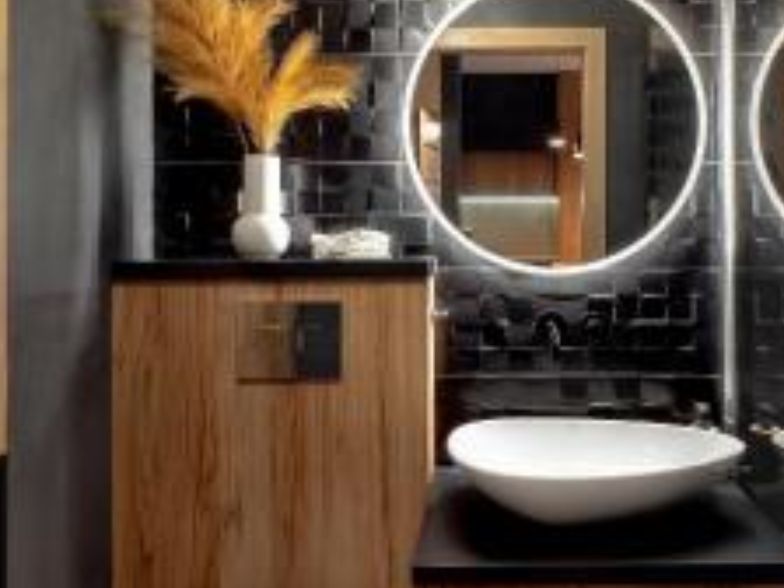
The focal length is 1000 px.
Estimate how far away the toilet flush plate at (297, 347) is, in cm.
209.6
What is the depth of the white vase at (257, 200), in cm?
217.2
